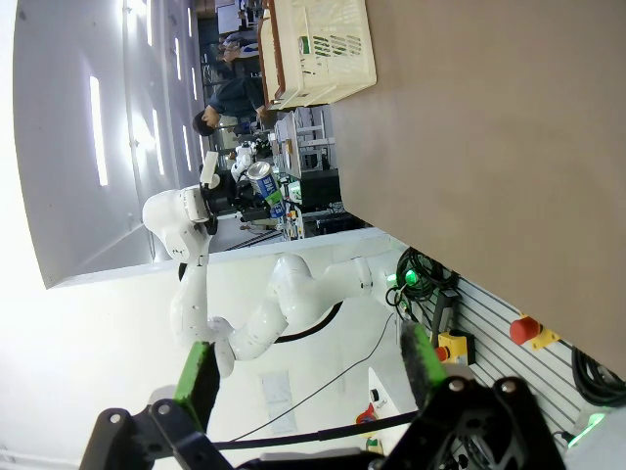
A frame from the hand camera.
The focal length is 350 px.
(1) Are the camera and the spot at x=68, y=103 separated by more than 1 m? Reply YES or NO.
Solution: YES
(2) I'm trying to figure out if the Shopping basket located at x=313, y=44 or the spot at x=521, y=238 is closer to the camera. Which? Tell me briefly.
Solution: The spot at x=521, y=238 is closer.
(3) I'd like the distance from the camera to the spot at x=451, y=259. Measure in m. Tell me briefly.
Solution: Roughly 0.54 m from the viewpoint.
